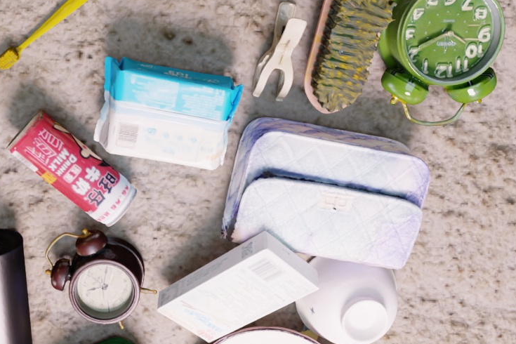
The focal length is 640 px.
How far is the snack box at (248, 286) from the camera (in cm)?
68.0
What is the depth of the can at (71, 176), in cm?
66.2
